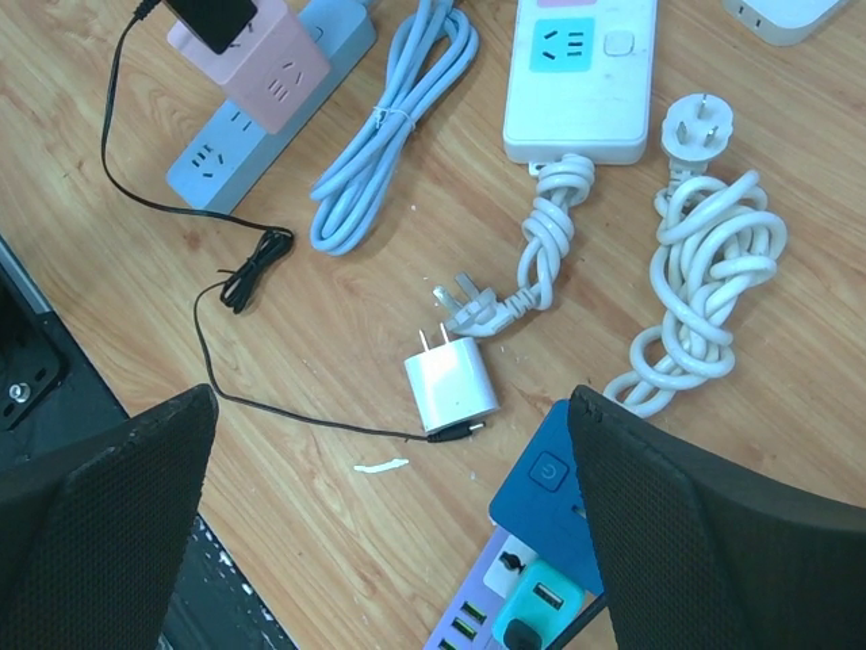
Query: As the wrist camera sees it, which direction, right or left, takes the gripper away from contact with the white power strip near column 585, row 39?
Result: left
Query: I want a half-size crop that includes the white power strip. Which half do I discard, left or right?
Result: left
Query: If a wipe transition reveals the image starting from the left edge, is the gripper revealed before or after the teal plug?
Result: before
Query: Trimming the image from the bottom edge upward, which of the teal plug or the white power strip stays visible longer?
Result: the white power strip
